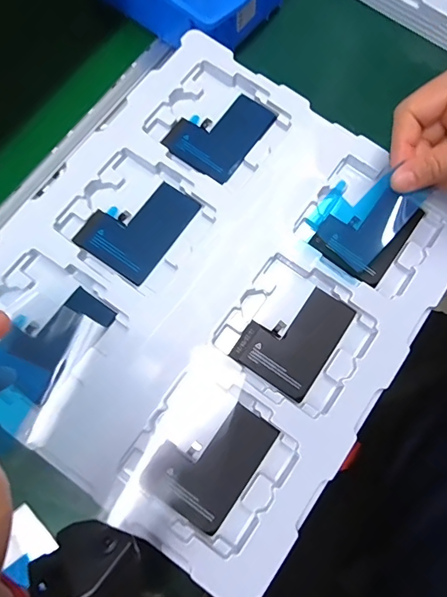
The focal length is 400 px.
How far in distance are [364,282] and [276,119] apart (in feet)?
0.486

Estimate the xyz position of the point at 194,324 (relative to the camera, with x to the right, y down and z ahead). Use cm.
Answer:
(-1.9, 1.8, 27.5)

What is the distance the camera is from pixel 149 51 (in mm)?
419

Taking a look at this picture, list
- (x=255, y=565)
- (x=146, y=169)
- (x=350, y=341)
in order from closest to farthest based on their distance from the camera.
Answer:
(x=255, y=565) → (x=350, y=341) → (x=146, y=169)

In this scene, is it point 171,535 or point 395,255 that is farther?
point 395,255

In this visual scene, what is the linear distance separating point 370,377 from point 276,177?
0.528 feet

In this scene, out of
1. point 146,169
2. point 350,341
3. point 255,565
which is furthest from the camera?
point 146,169

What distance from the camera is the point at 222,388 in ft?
0.892

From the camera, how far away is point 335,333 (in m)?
0.282

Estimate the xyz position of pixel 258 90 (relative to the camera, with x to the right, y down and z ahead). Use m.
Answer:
(0.028, -0.167, 0.321)

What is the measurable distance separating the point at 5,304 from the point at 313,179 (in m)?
0.237

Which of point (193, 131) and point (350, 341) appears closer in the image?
point (350, 341)

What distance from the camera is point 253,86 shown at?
32.2cm

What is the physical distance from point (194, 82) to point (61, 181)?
0.132m

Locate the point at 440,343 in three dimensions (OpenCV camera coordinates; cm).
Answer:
(25.4, 5.3, 45.5)

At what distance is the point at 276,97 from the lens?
317 millimetres

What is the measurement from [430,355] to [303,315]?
0.250 m

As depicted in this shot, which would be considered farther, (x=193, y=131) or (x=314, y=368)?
(x=193, y=131)

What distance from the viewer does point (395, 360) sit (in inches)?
10.63

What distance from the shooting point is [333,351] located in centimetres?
28.0

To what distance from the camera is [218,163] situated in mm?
309

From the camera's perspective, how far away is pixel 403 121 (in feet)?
0.835

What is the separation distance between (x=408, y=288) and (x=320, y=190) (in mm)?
97
